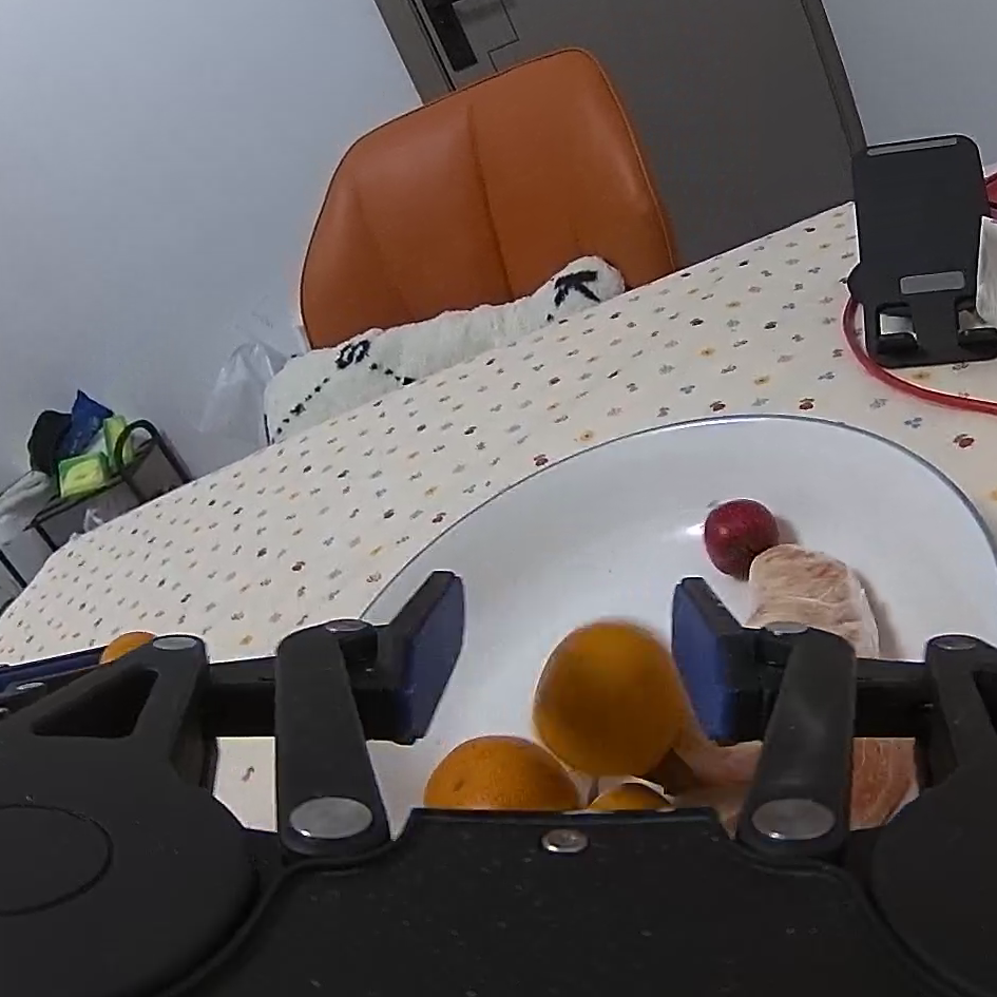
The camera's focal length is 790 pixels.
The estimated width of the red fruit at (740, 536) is 2.4 cm.
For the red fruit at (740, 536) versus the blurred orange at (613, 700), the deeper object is the red fruit.
